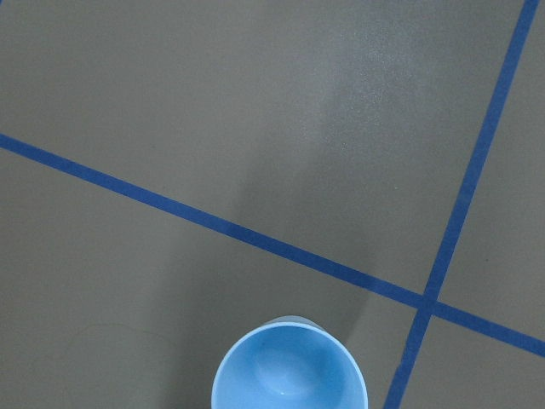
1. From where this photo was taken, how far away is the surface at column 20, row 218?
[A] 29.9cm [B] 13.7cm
A
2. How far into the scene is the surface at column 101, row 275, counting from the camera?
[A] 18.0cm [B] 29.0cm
B
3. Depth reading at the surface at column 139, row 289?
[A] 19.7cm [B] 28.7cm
B
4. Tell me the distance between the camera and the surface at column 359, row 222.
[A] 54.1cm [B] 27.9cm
B
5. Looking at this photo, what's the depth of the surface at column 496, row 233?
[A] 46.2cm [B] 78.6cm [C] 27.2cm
C
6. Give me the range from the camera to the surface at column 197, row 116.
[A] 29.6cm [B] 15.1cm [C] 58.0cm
A
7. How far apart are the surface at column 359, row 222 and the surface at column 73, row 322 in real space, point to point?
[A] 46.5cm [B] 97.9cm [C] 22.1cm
C
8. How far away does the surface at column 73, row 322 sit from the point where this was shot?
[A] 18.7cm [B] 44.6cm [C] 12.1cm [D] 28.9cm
D
